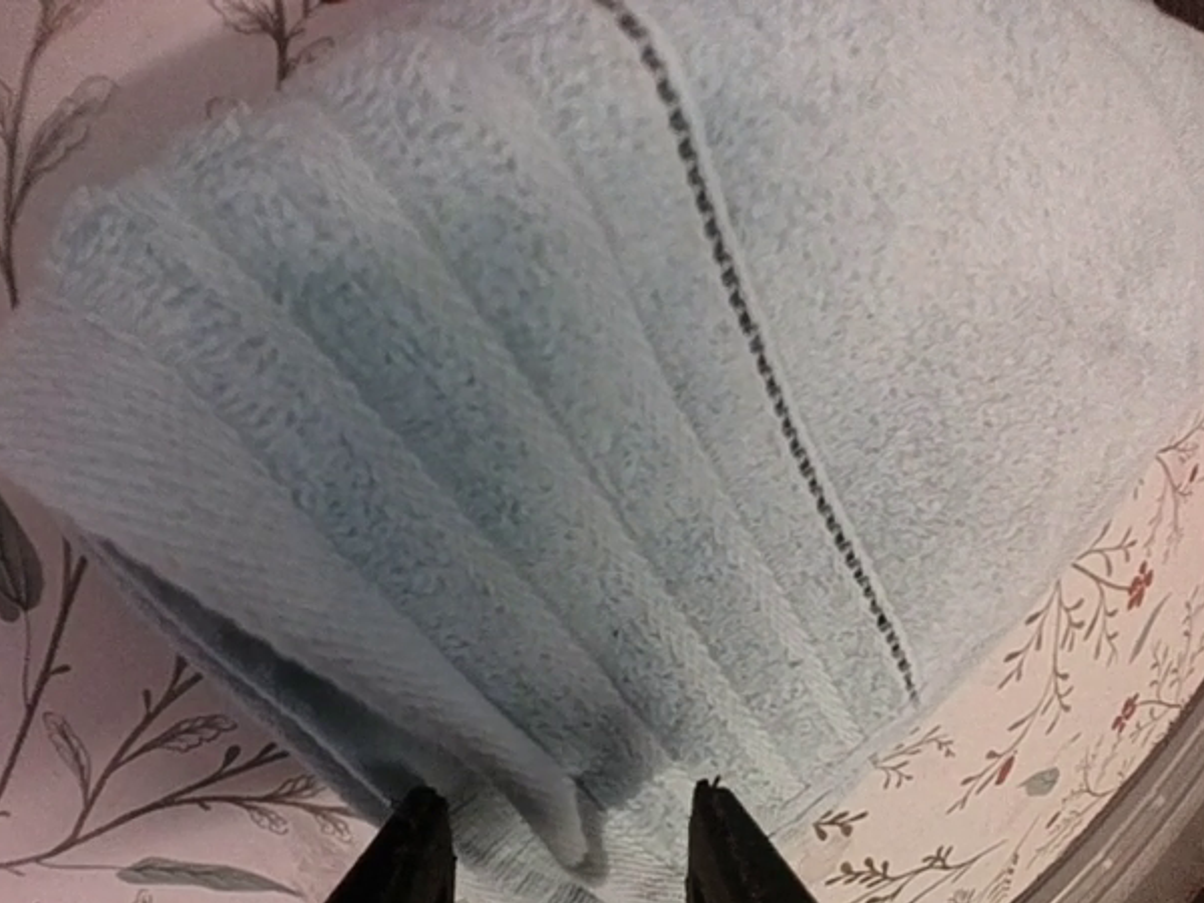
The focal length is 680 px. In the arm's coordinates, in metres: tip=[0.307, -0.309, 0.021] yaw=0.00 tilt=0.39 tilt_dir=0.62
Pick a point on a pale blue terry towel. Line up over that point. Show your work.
Pale blue terry towel: at (590, 400)
Going straight down, the gripper lands at: (558, 791)
Gap right in the image ≈ 0.004 m
Gap up in the image ≈ 0.062 m
Image right, in the arm's axes = (cos(yaw), sin(yaw)) = (cos(0.00), sin(0.00)) = (1.000, 0.000)
Image up, in the arm's axes = (-sin(yaw), cos(yaw)) = (0.000, 1.000)
Move = gap right × image right + gap up × image up = 0.004 × (1.000, 0.000) + 0.062 × (0.000, 1.000) = (0.004, 0.062) m
New position = tip + move = (0.307, -0.309) + (0.004, 0.062) = (0.311, -0.247) m
Length of the move = √(0.004² + 0.062²) = 0.062 m
Already lined up (within 0.02 m)? 0.062 ≥ 0.02, so no
